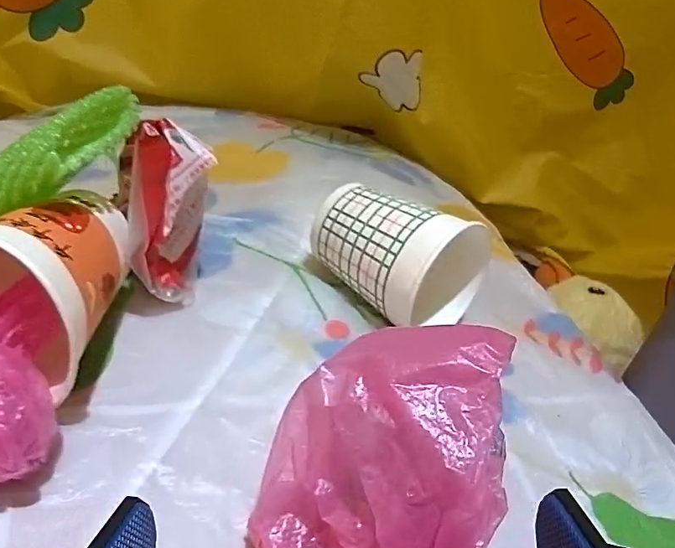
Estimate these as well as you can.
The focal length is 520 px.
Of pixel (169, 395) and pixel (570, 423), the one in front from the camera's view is pixel (169, 395).
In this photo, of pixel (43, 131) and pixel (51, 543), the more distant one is pixel (43, 131).
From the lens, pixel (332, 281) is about 0.277 meters away.
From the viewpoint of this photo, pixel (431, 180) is 0.437 meters away.
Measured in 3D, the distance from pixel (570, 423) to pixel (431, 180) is 0.258 meters.
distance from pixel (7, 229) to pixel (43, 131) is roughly 0.054 meters
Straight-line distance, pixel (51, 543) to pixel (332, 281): 0.193 meters.
